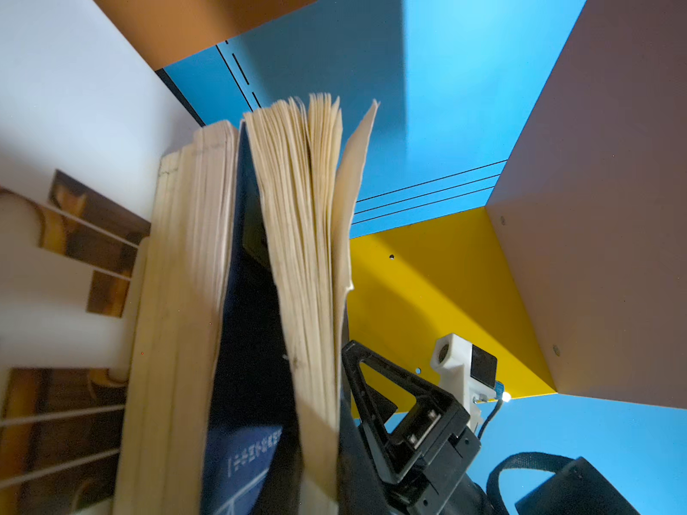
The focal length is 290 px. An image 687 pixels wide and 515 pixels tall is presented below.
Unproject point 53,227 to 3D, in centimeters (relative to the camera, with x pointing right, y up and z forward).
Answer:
(-8.1, 0.8, 7.4)

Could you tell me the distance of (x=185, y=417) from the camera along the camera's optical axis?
0.08m

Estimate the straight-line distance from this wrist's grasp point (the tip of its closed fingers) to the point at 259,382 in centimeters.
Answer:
2.8

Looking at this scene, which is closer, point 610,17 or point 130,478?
point 130,478

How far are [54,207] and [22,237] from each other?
0.01 m

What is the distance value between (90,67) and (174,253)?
0.07 metres

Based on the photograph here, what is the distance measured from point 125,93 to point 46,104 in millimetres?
36

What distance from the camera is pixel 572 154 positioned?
210 millimetres

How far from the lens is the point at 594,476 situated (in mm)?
201

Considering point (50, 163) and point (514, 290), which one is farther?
point (514, 290)

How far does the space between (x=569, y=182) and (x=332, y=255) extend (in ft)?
0.71

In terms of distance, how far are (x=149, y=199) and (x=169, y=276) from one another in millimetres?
35

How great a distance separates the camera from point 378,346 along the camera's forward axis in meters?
0.34

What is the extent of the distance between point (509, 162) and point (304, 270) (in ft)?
0.94

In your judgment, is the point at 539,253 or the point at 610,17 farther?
the point at 539,253

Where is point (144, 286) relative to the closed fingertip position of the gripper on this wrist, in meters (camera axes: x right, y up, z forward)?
(-0.064, 0.040, 0.006)

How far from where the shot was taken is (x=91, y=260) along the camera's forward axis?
0.08 m

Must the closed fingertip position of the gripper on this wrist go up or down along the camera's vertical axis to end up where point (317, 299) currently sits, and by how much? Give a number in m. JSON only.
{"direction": "up", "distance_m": 0.039}

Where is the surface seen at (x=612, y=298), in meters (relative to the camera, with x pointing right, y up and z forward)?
(0.174, -0.025, 0.205)

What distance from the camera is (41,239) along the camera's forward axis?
0.07 metres

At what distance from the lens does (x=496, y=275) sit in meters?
0.35

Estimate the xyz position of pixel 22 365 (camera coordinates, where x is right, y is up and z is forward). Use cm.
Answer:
(-7.6, -2.4, 6.2)

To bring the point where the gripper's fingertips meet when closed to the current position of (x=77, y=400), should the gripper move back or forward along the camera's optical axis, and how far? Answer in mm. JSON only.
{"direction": "back", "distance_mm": 21}

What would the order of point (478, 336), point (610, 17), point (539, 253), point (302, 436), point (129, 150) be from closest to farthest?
1. point (302, 436)
2. point (129, 150)
3. point (610, 17)
4. point (539, 253)
5. point (478, 336)

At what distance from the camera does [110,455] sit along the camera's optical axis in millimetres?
80

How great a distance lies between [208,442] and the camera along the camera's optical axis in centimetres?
7.8

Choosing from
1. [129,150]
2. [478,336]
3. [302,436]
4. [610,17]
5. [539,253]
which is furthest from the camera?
[478,336]
